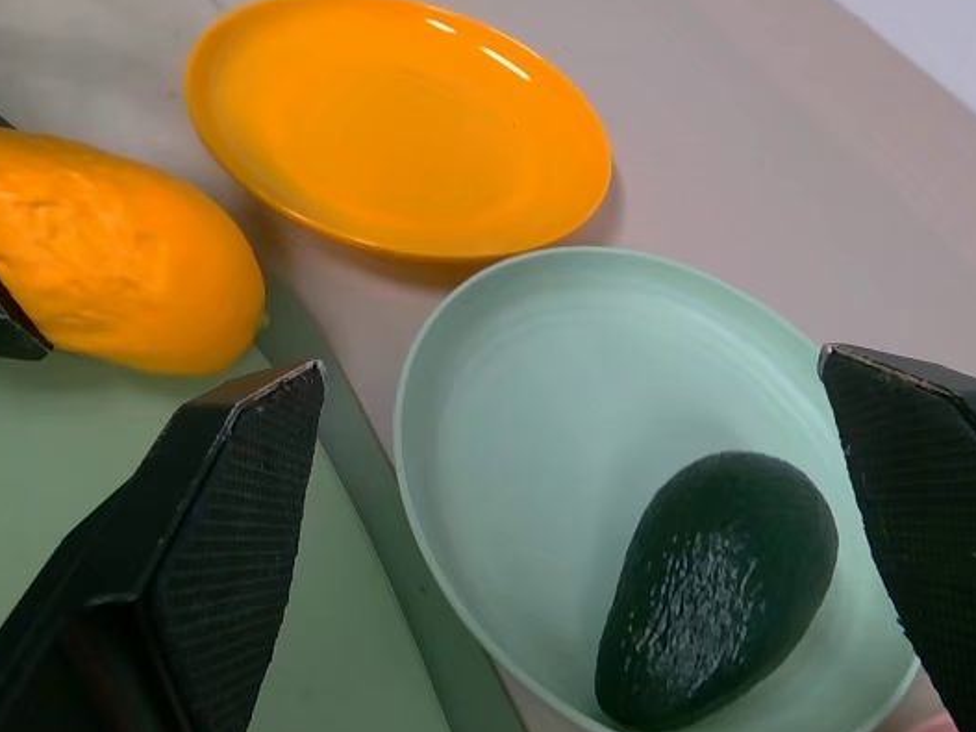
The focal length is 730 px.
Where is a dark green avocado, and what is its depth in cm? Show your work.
Pixel: (721, 586)
Opposite edges: (622, 562), (804, 631)
Apparent size = √((804 − 622)² + (631 − 562)²) = 195 px
Physical size ≈ 5.4 cm
Depth = focal length × physical size / apparent size = 730 × 5.4 / 195 = 20.2 cm
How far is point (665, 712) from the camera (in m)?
0.189
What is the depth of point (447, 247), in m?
0.293
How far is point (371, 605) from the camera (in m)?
0.201
